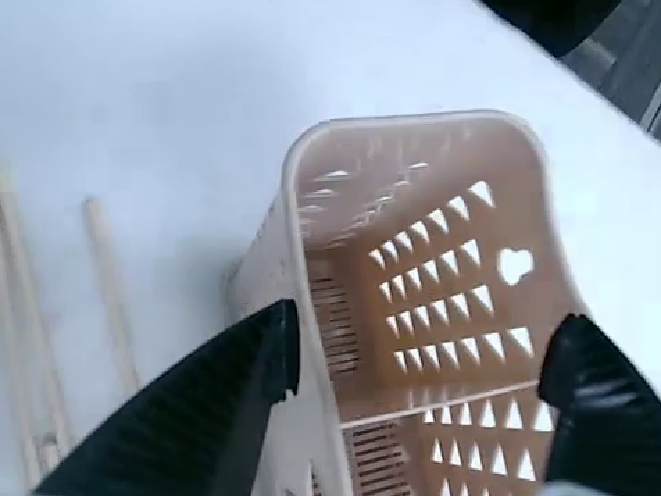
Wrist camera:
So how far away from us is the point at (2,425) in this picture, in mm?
Roughly 265 mm
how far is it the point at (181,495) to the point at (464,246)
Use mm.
Roughly 171 mm
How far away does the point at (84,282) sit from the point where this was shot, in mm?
Roughly 287 mm
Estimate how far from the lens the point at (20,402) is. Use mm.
Roughly 268 mm
